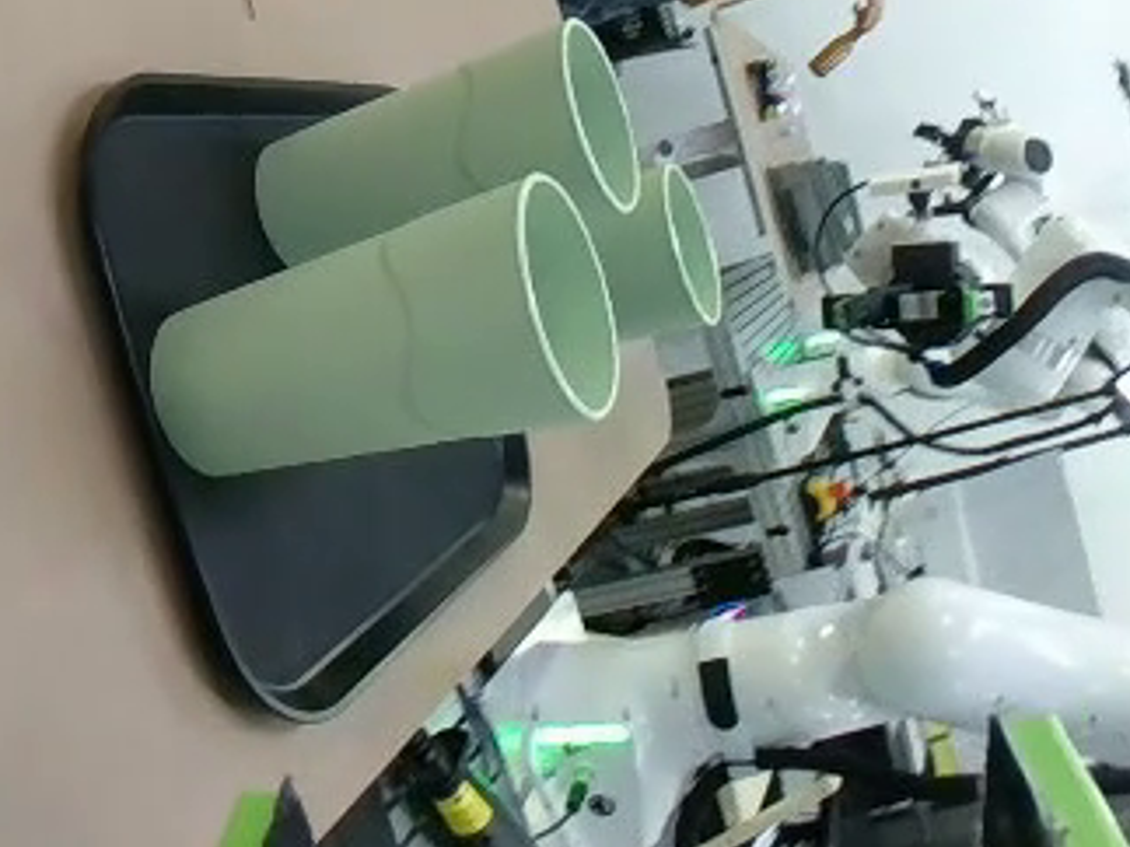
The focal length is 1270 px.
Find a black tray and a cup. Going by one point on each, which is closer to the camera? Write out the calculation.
Black tray: at (313, 561), depth ≈ 51.2 cm
Cup: at (460, 323), depth ≈ 39.3 cm
Depths: 39.3 < 51.2
Closer to the camera: cup
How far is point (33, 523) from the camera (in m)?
0.357
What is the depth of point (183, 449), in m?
0.438
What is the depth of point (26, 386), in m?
0.369
